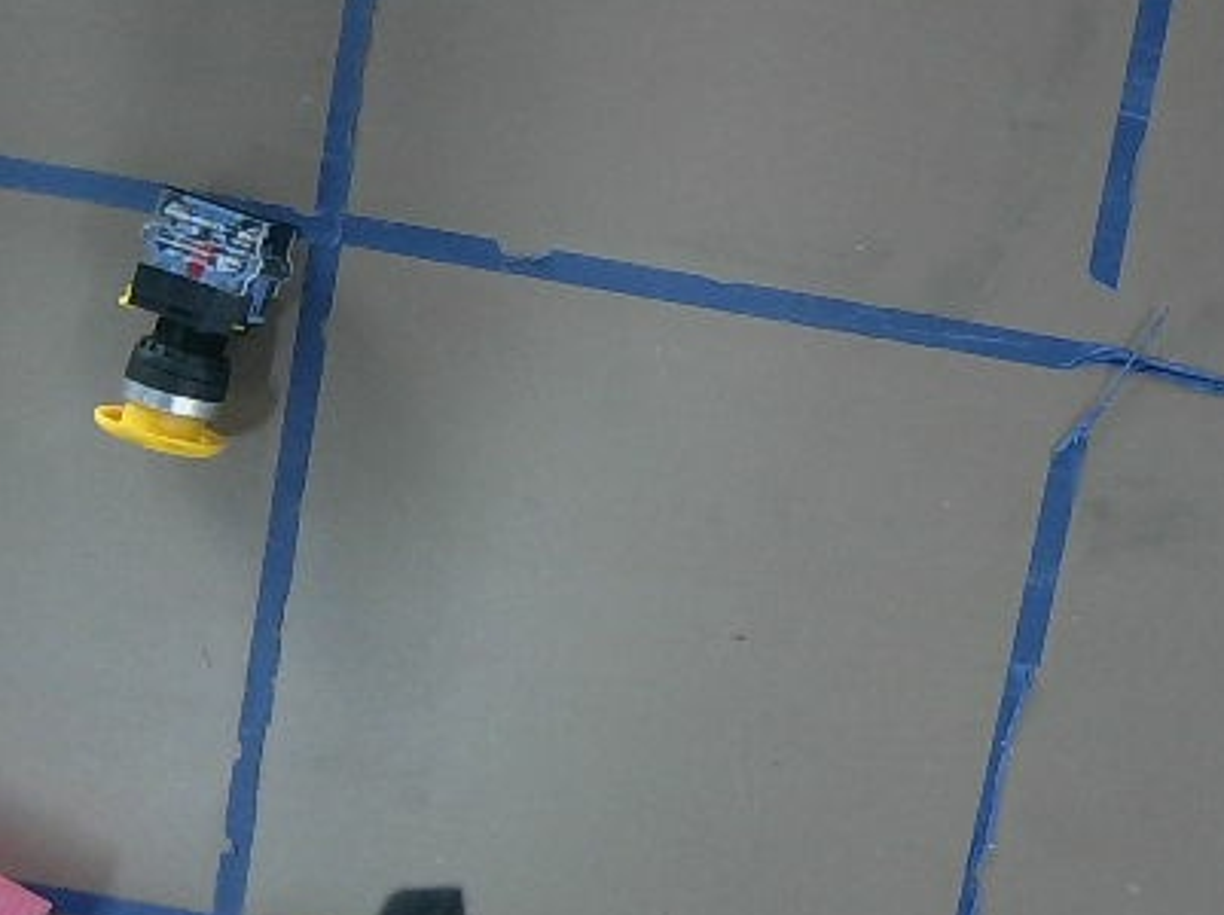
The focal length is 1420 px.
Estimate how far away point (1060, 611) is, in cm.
45.2
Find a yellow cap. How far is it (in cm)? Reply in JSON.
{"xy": [129, 422], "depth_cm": 42.0}
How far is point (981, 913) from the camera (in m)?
0.460
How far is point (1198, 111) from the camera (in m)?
0.439
